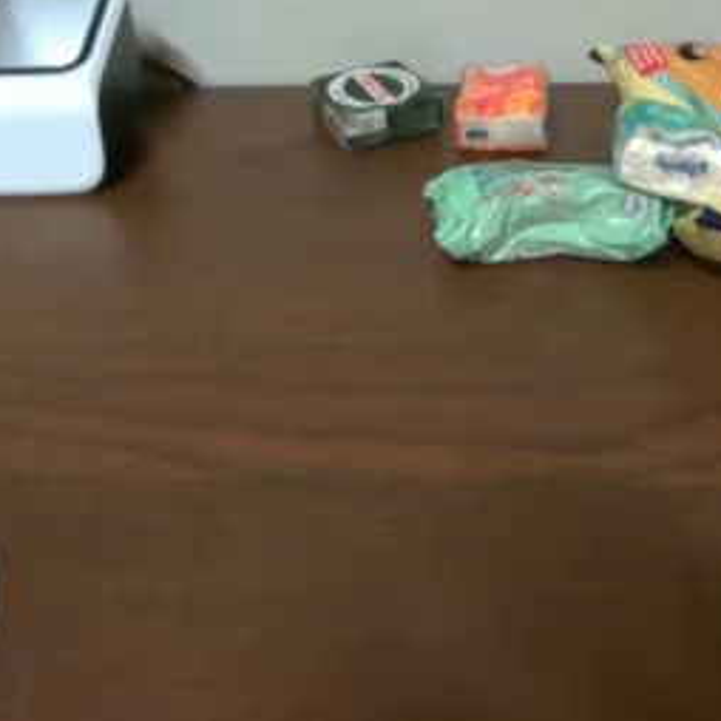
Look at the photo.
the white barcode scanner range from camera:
46.6 centimeters.
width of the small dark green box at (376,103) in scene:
7.0 centimeters.
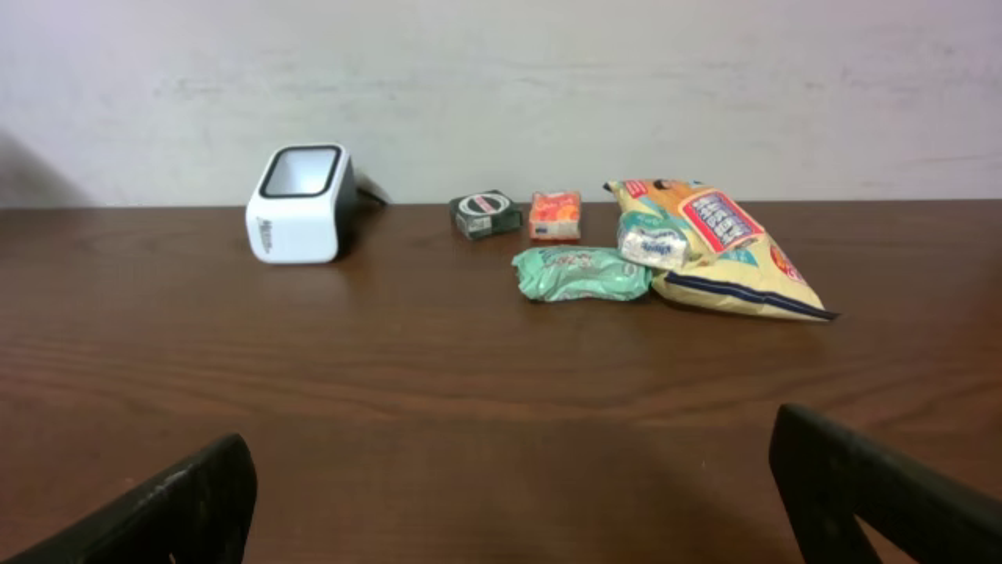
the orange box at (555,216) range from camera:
49.7 centimeters.
